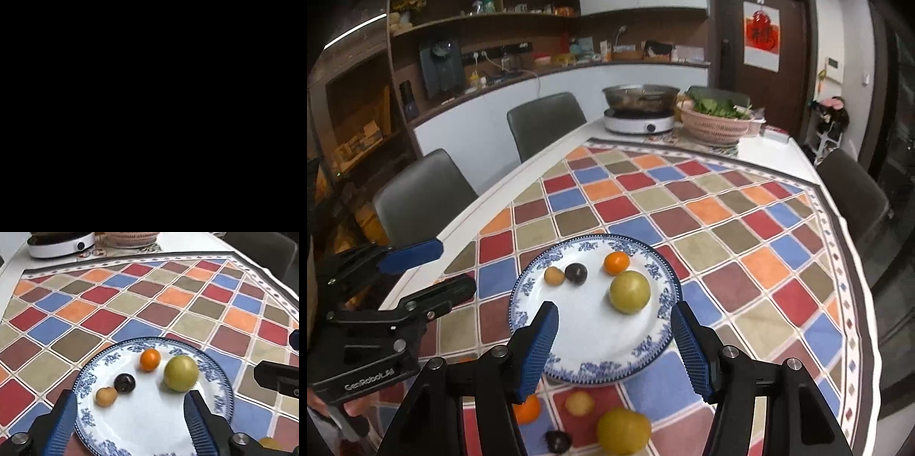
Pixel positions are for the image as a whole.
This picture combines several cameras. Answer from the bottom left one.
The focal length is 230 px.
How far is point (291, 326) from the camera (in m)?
0.41
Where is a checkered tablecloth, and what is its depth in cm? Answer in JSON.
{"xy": [140, 303], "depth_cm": 48.0}
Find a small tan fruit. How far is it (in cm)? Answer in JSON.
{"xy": [106, 395], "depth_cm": 28.4}
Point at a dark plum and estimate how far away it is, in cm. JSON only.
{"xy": [124, 382], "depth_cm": 29.5}
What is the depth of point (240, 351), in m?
0.36
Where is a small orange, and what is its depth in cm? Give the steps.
Location: (150, 360)
Edges: (143, 372), (155, 349)
Span in pixels = √((155 - 143)² + (372 - 349)²) = 26 px
Real span ≈ 3.7 cm
Depth = focal length × real span / span in pixels = 230 × 3.7 / 26 = 32.7 cm
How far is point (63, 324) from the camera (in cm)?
43.3
